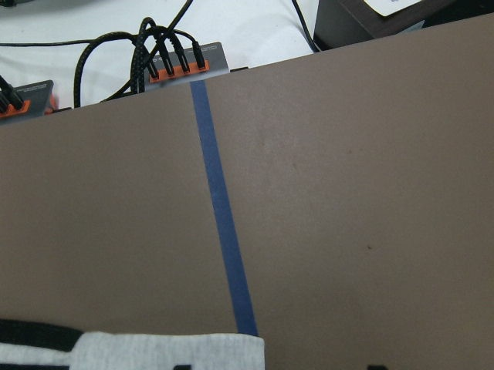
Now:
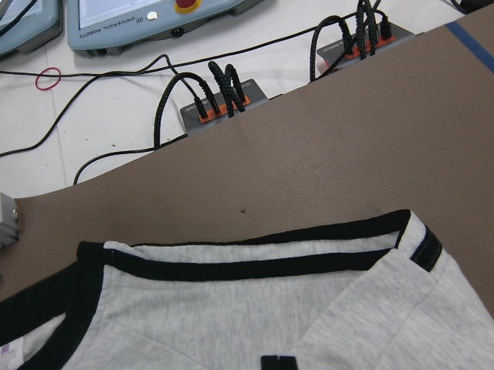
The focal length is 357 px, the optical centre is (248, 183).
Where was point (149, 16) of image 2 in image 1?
out of view
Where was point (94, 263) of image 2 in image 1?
out of view
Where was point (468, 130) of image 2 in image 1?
[136, 227]
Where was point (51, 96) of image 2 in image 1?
out of view
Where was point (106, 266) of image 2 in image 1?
out of view
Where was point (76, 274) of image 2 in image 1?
out of view
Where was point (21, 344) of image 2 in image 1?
out of view
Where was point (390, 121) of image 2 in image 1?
[65, 194]
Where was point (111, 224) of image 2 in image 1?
out of view
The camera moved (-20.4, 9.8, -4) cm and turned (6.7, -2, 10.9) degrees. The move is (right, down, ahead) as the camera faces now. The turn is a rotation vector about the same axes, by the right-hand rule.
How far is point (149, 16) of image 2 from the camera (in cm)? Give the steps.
In image 1: out of view, so can't triangulate
Estimated depth ≈ 47.6 cm
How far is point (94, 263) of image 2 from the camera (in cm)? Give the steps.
In image 1: out of view, so can't triangulate
Estimated depth ≈ 23.2 cm
